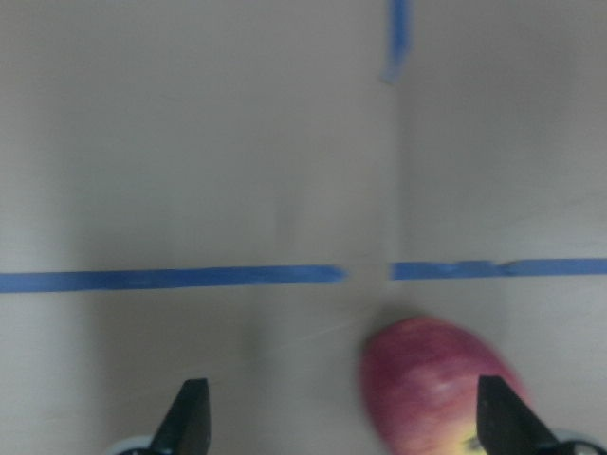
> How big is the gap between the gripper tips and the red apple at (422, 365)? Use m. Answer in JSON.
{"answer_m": 0.06}
